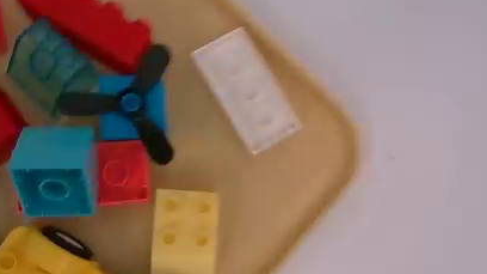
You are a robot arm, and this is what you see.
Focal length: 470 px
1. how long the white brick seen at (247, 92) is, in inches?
I'd say 2.5in.
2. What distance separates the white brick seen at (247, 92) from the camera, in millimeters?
Roughly 253mm.
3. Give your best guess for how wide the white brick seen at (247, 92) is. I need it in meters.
I'd put it at 0.033m.
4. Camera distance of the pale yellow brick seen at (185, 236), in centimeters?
It's 23.5cm away.
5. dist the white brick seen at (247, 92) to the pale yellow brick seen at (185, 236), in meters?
That's roughly 0.084m.
